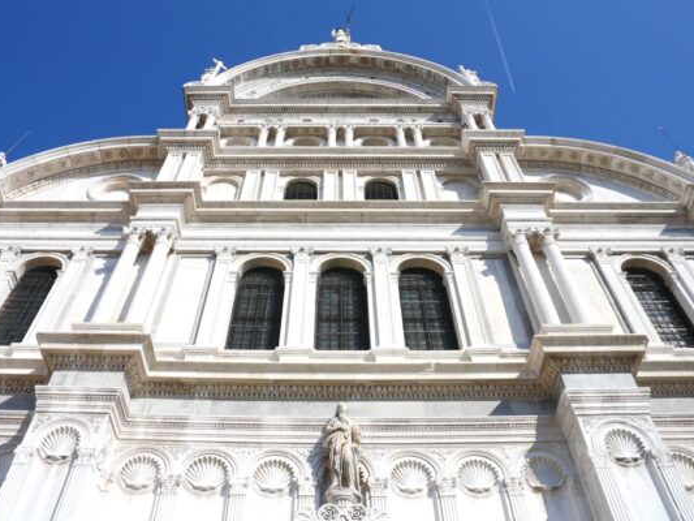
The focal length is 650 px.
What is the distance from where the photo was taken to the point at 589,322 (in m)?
12.5

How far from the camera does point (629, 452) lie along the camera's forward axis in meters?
10.2

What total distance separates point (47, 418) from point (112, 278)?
3939mm

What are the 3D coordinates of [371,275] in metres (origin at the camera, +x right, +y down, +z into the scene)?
(0.57, 0.34, 14.78)

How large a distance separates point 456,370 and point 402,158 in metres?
9.04

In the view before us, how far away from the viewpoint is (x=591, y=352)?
11.3 m

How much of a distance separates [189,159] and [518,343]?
10.6 meters

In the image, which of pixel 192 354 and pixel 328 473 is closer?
pixel 328 473

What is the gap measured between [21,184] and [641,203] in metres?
17.3

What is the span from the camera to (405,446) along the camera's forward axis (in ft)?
36.3

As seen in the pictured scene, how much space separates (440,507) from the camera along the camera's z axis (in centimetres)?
1016

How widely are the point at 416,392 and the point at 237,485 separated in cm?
353

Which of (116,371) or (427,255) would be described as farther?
(427,255)

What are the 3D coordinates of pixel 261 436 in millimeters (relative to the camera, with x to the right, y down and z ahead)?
(-1481, 3040, 11091)

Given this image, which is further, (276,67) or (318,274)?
(276,67)

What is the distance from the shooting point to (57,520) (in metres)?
8.96

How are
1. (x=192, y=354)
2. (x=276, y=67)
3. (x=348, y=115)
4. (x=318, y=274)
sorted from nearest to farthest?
1. (x=192, y=354)
2. (x=318, y=274)
3. (x=348, y=115)
4. (x=276, y=67)

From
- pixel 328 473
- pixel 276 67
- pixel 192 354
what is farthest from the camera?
pixel 276 67

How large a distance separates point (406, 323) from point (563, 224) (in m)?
5.56

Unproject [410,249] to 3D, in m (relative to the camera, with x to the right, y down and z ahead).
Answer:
(1.53, -0.27, 15.48)

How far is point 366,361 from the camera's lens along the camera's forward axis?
1253cm

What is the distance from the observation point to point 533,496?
10372 millimetres

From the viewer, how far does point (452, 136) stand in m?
21.6
